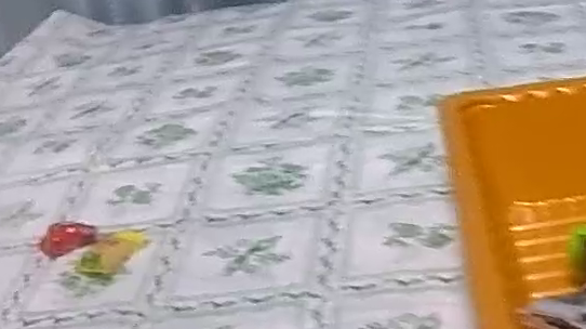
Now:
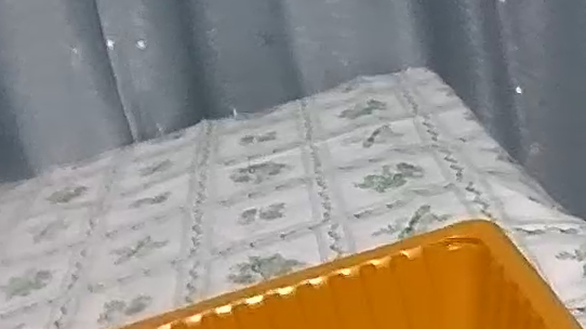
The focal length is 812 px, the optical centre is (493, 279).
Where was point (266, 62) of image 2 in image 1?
out of view
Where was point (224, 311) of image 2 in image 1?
[566, 91]
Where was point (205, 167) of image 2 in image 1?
[474, 8]
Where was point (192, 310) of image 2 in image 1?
[540, 86]
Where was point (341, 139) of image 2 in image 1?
out of view
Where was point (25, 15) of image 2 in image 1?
out of view
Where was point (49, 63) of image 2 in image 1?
out of view
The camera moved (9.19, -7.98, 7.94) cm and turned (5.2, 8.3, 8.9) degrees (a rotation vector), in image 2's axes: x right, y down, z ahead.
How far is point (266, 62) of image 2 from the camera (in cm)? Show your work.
In image 1: out of view, so can't triangulate
Depth by eye: about 86.1 cm
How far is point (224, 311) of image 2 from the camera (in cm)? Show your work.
In image 1: (566, 91)
Lens distortion: too large to triangulate
Depth by eye: about 37.1 cm
